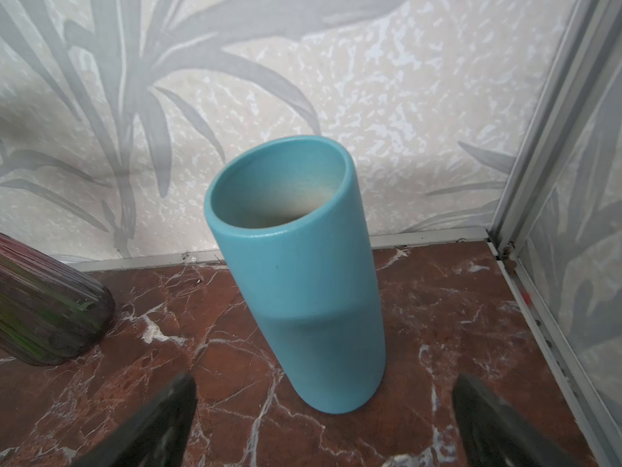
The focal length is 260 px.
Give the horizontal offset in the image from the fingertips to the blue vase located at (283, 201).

2.2cm to the left

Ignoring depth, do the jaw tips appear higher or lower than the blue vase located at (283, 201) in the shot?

lower

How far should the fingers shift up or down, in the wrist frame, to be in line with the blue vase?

3.1cm up

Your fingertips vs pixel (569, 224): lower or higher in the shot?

lower

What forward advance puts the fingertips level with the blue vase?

approx. 9.3cm

